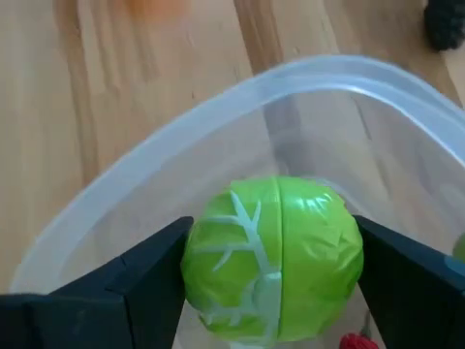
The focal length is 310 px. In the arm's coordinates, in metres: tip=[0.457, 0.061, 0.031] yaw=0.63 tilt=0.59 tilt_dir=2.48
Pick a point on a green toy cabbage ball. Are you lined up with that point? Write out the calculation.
Green toy cabbage ball: at (273, 257)
Where the gripper would land: (275, 229)
Gap right in the picture ≈ 0.003 m
Gap up in the picture ≈ -0.008 m
Picture right, in the arm's axes = (cos(yaw), sin(yaw)) = (cos(0.63), sin(0.63)) = (0.808, 0.589)
Picture up, in the arm's axes = (-sin(yaw), cos(yaw)) = (-0.589, 0.808)
Move = gap right × picture right + gap up × picture up = 0.003 × (0.808, 0.589) + (-0.008) × (-0.589, 0.808) = (0.007, -0.005) m
Goal = tip + move = (0.457, 0.061) + (0.007, -0.005) = (0.464, 0.056) m
Length of the move = √(0.007² + (-0.005)²) = 0.009 m
Lined up (within 0.02 m)? 0.009 < 0.02, so yes
